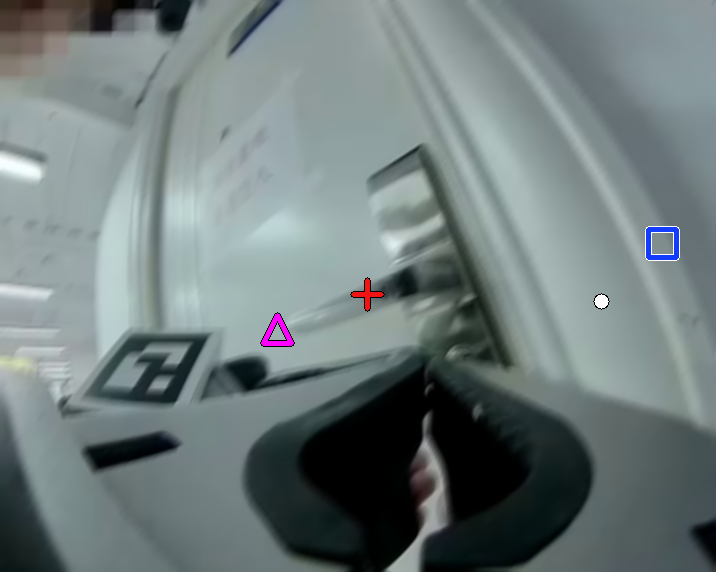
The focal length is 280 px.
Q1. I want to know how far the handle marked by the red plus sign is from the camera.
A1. approximately 0.207 m

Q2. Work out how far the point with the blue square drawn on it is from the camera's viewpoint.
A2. approximately 0.096 m

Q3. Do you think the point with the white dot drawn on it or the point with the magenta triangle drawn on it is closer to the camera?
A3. the point with the white dot drawn on it

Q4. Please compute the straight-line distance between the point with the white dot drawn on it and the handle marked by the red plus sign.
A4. approximately 0.154 m

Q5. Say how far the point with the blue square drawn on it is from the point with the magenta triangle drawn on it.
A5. approximately 0.400 m

